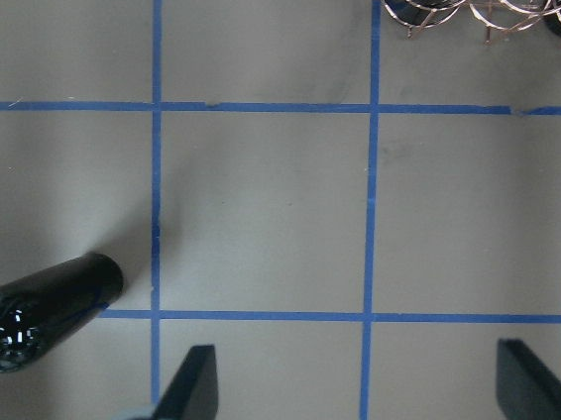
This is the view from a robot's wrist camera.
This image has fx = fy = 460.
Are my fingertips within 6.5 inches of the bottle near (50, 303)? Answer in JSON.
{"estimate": false}
